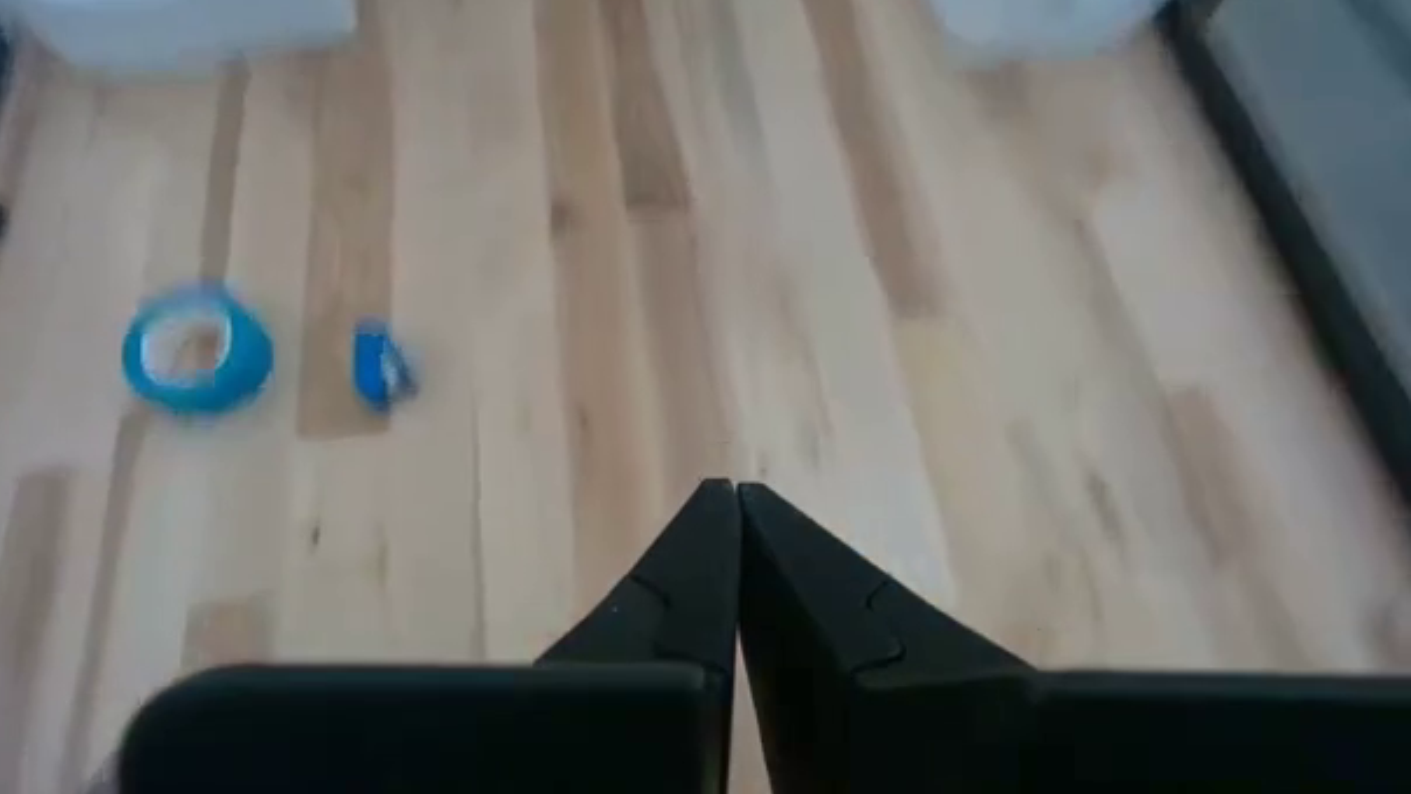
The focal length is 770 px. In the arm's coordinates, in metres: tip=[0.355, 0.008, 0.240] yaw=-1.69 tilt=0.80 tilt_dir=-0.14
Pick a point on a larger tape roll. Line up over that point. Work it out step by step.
Larger tape roll: at (197, 349)
Going straight down, the gripper lands at: (677, 669)
Gap right in the picture ≈ -0.249 m
Gap up in the picture ≈ 0.154 m
Picture right, in the arm's axes = (cos(yaw), sin(yaw)) = (cos(-1.69), sin(-1.69)) = (-0.119, -0.993)
Picture up, in the arm's axes = (-sin(yaw), cos(yaw)) = (0.993, -0.119)
Move = gap right * picture right + gap up * picture up = -0.249 * (-0.119, -0.993) + 0.154 * (0.993, -0.119) = (0.183, 0.229) m
Goal = tip + move = (0.355, 0.008) + (0.183, 0.229) = (0.538, 0.237) m
Length of the move = sqrt(0.183^2 + 0.229^2) = 0.293 m
Already lined up (within 0.02 m)? 0.293 >= 0.02, so no
